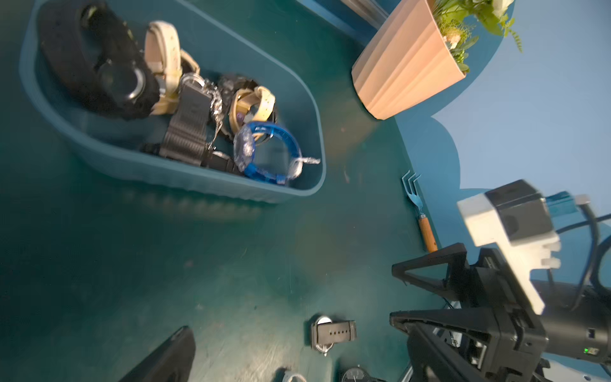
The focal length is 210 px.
Along the camera's viewing axis, pixel (132,244) is 17.9 centimetres out.
In this image, the depth of pixel (429,188) is roughly 63.2 centimetres.
Pixel (143,206) and pixel (368,47) differ in depth, and the closer of them is pixel (143,206).
Going straight from pixel (525,194) to pixel (143,206) covers 30.6 centimetres.
In terms of distance to the camera, between pixel (525,194) and pixel (209,345) the larger belongs to pixel (209,345).
From the lens, pixel (130,274) is about 17.3 centimetres away.
